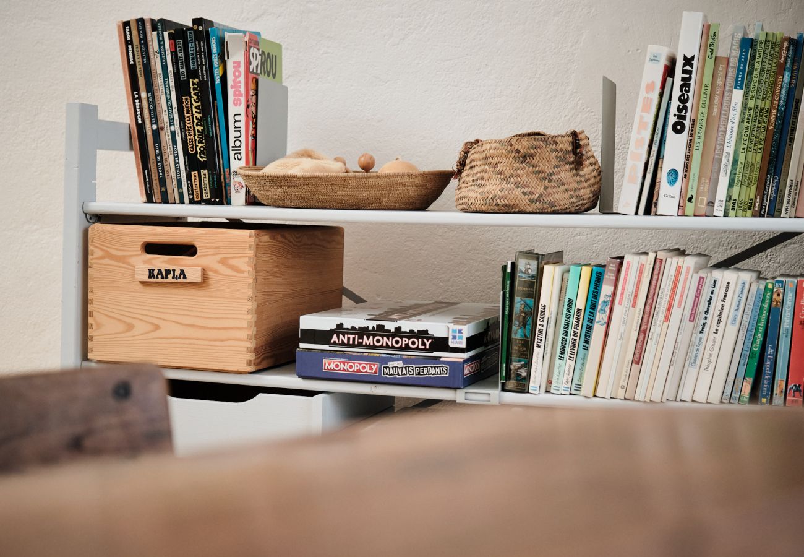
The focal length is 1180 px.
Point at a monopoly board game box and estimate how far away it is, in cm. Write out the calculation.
Position in the image: (397, 367)
Opposite edges: (296, 366), (497, 370)
Apparent size = √((497 - 296)² + (370 - 366)²) = 201 px
True size ≈ 30.5 cm
Distance from the camera = focal length × true size / apparent size = 1180 × 30.5 / 201 = 179.1 cm
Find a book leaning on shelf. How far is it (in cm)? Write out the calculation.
Position in the image: (192, 106)
Opposite edges: (193, 19), (198, 203)
Apparent size = √((198 - 193)² + (203 - 19)²) = 184 px
True size ≈ 29.5 cm
Distance from the camera = focal length × true size / apparent size = 1180 × 29.5 / 184 = 189.2 cm
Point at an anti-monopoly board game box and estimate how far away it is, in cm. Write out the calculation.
Position in the image: (404, 328)
Opposite edges: (299, 330), (498, 327)
Apparent size = √((498 - 299)² + (330 - 327)²) = 199 px
True size ≈ 30.5 cm
Distance from the camera = focal length × true size / apparent size = 1180 × 30.5 / 199 = 180.9 cm
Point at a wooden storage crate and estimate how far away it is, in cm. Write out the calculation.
Position in the image: (208, 293)
Opposite edges: (90, 302), (341, 281)
Apparent size = √((341 - 90)² + (302 - 281)²) = 252 px
True size ≈ 39.7 cm
Distance from the camera = focal length × true size / apparent size = 1180 × 39.7 / 252 = 185.9 cm
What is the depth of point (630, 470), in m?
0.72
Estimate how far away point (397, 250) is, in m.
2.22
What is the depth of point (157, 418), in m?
0.94
